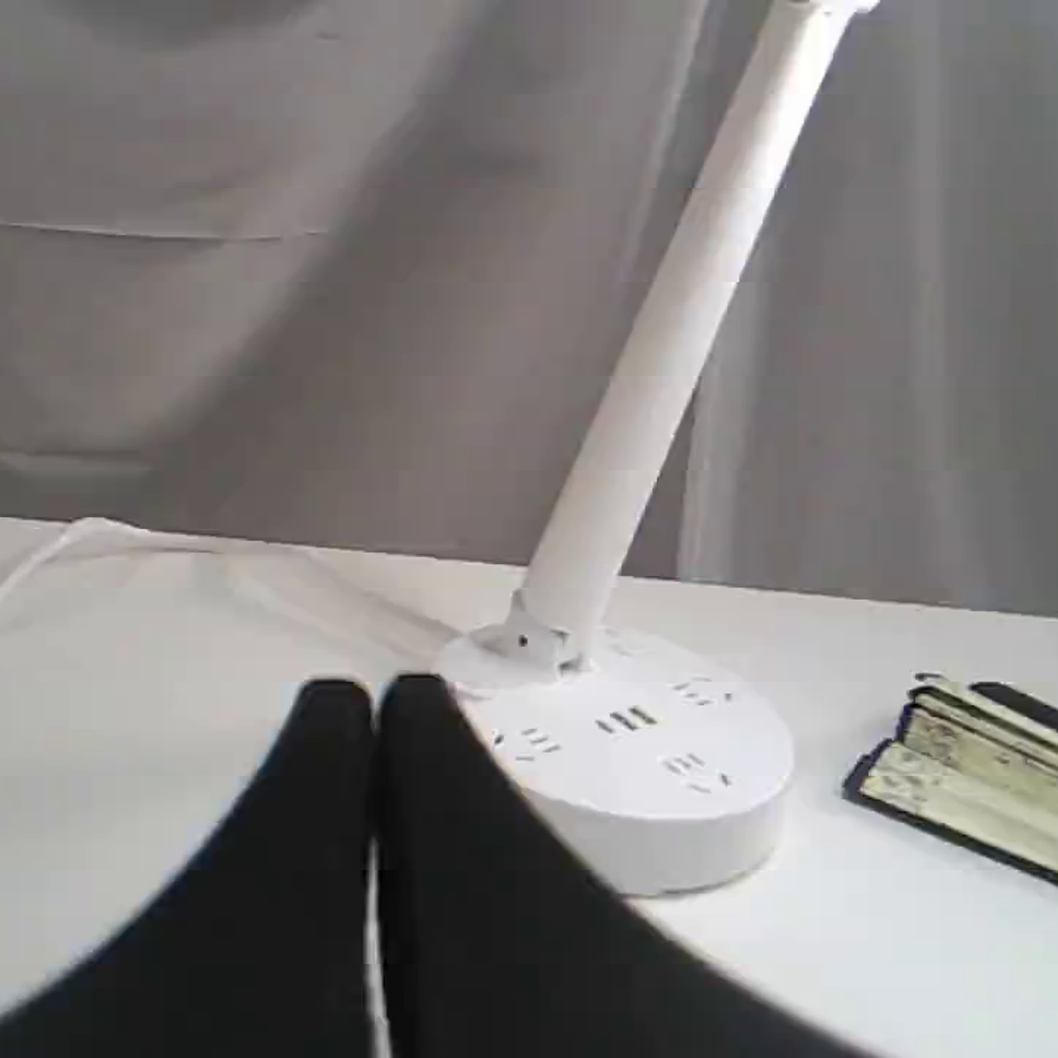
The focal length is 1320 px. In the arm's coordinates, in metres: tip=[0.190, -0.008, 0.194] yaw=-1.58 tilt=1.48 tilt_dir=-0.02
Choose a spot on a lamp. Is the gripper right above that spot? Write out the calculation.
Lamp: at (639, 744)
Going straight down, the gripper lands: below the image
Offset right in the image ≈ 0.132 m
Offset up in the image ≈ 0.299 m
Image right, in the arm's axes = (cos(yaw), sin(yaw)) = (cos(-1.58), sin(-1.58)) = (-0.009, -1.000)
Image up, in the arm's axes = (-sin(yaw), cos(yaw)) = (1.000, -0.009)
Move = offset right × image right + offset up × image up = 0.132 × (-0.009, -1.000) + 0.299 × (1.000, -0.009) = (0.298, -0.135) m
Target = tip + move = (0.190, -0.008) + (0.298, -0.135) = (0.488, -0.143) m
Distance to move = √(0.298² + (-0.135)²) = 0.327 m
Lined up (within 0.02 m)? 0.327 ≥ 0.02, so no
